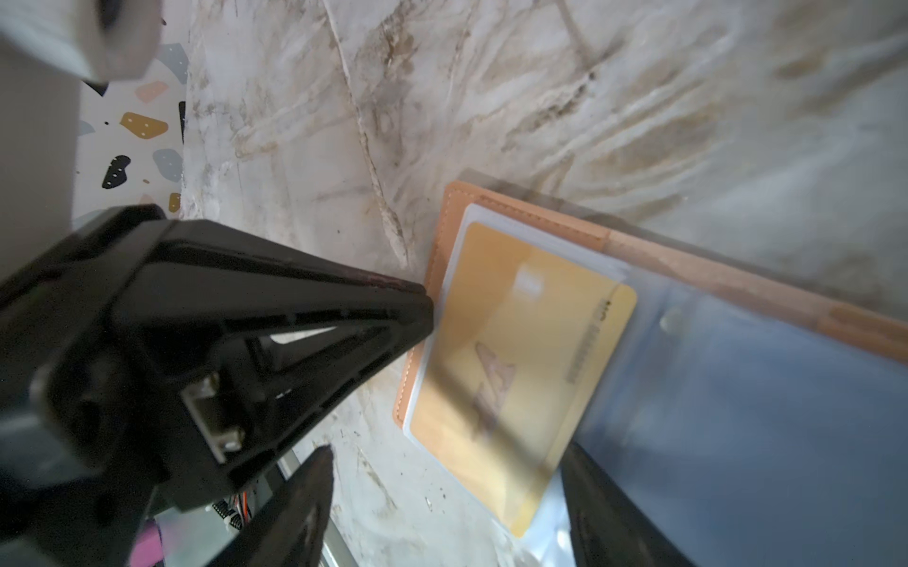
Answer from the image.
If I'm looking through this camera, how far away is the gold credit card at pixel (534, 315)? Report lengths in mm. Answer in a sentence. The distance between the lens and the gold credit card at pixel (534, 315) is 97 millimeters.
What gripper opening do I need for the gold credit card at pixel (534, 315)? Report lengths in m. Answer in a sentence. Side to side, the width of the gold credit card at pixel (534, 315) is about 0.056 meters.
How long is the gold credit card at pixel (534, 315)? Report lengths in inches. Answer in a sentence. Physically, the gold credit card at pixel (534, 315) is about 3.4 inches in length.
